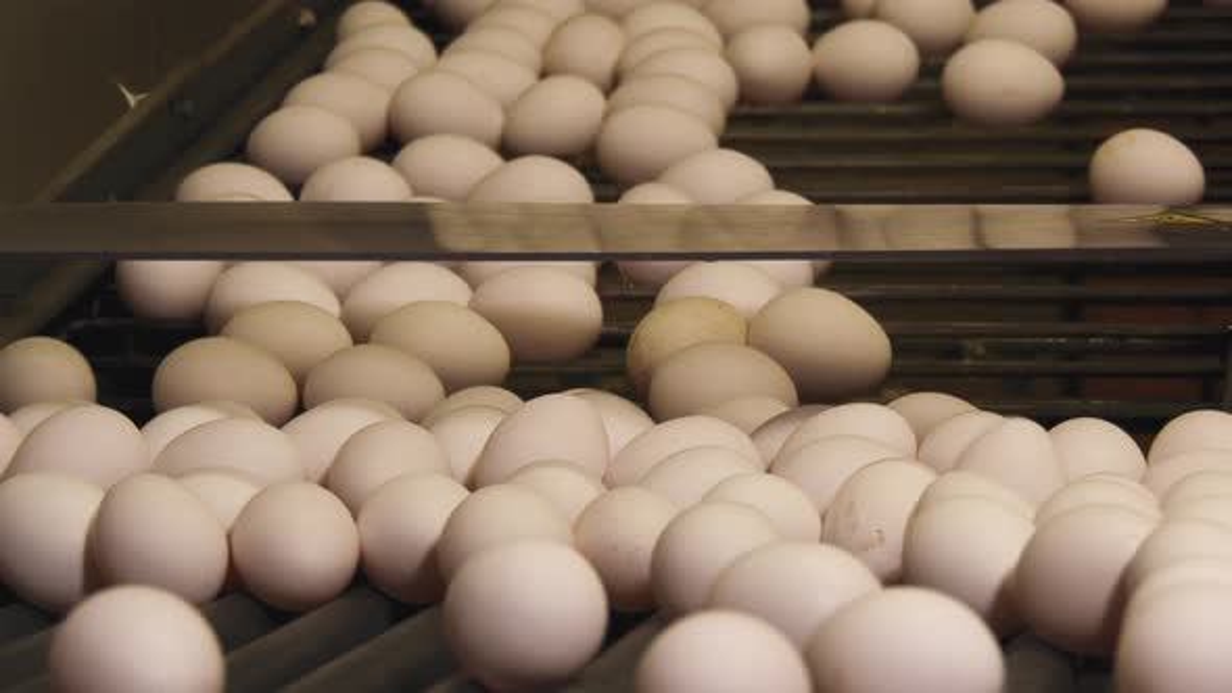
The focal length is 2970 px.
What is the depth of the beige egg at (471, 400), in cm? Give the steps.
Edges: (423, 418), (522, 401)
Real span ≈ 3.8 cm
Span in the image = √((522 - 423)² + (418 - 401)²) = 100 px
Depth = focal length · real span / span in the image = 2970 · 3.8 / 100 = 112.9 cm
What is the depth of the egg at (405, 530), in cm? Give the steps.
Edges: (421, 471), (420, 604)
Real span ≈ 4.4 cm
Span in the image = √((421 - 420)² + (604 - 471)²) = 133 px
Depth = focal length · real span / span in the image = 2970 · 4.4 / 133 = 98.3 cm
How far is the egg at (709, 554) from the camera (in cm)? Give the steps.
Edges: (657, 605), (759, 512)
Real span ≈ 4.3 cm
Span in the image = √((759 - 657)² + (605 - 512)²) = 138 px
Depth = focal length · real span / span in the image = 2970 · 4.3 / 138 = 92.5 cm
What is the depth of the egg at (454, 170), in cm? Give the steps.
Edges: (392, 162), (503, 161)
Real span ≈ 5.1 cm
Span in the image = √((503 - 392)² + (162 - 161)²) = 111 px
Depth = focal length · real span / span in the image = 2970 · 5.1 / 111 = 136.5 cm
